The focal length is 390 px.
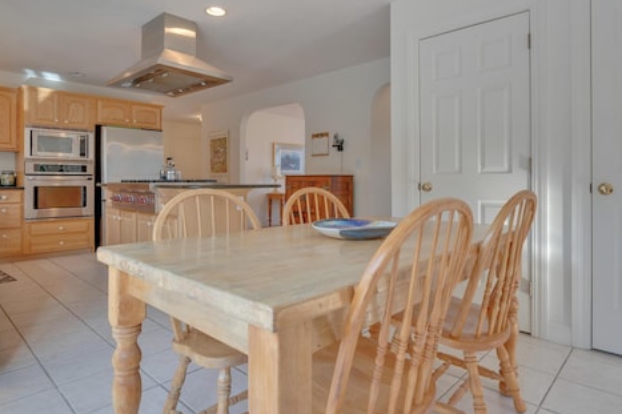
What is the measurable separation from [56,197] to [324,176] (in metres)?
3.29

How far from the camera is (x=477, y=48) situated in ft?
8.15

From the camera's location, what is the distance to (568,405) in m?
1.68

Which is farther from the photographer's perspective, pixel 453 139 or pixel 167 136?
pixel 167 136

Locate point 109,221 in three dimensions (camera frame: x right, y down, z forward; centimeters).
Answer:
(-223, 15, 435)

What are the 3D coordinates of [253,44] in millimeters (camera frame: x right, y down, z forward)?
(-588, -1681, 3898)

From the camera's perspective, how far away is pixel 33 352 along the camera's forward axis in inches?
85.8

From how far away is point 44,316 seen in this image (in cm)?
273

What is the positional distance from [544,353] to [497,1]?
2119mm

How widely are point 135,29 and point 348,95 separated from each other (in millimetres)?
2530

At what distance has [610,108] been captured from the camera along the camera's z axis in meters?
2.05

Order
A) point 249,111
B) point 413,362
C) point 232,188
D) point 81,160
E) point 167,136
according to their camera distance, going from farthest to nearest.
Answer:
point 167,136, point 249,111, point 81,160, point 232,188, point 413,362

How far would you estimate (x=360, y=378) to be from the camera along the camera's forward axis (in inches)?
41.5

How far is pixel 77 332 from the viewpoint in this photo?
8.08 feet

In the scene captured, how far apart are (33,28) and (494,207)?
13.4ft

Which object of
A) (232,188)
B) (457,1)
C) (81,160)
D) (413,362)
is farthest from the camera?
(81,160)

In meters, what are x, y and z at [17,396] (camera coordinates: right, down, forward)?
(-1.28, 0.82, 1.76)

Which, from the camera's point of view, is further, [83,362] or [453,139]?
[453,139]

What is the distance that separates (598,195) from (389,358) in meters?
1.74

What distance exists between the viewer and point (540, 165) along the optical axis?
2283 mm

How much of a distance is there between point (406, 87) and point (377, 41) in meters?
1.26

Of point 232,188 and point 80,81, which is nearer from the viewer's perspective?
point 232,188

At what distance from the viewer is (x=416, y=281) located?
0.88m
